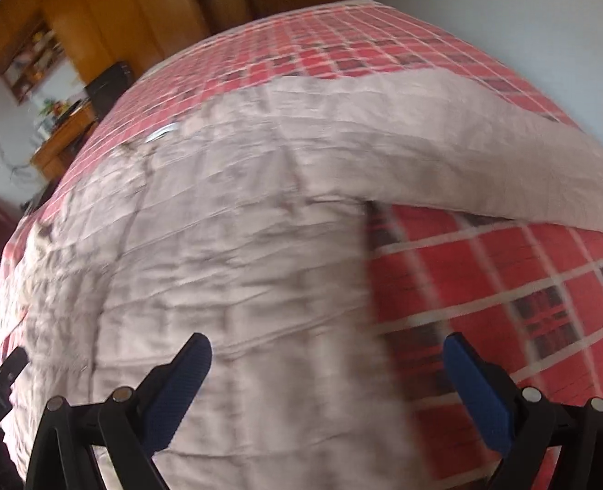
Question: If you measured from the camera, would the spot at (292, 414) or the spot at (532, 199) be closer? Reply in plain English.
Answer: The spot at (292, 414), by the look of it.

Question: If you measured from the camera, would the spot at (447, 453) or the spot at (113, 87) be closer? Reply in plain English.
Answer: The spot at (447, 453), by the look of it.

Question: If you measured from the camera, would the spot at (105, 203) or the spot at (169, 127) be closer? Reply in plain English.
Answer: The spot at (105, 203), by the look of it.

Question: What's the z-distance of the spot at (443, 475) from the camera? Measure in cm. Reply in plain English.
Answer: I'd say 10 centimeters.

Question: I'm wondering how far the spot at (443, 475) is from the spot at (113, 87). Measure in cm. Reply in plain English.
Answer: ~248 centimeters

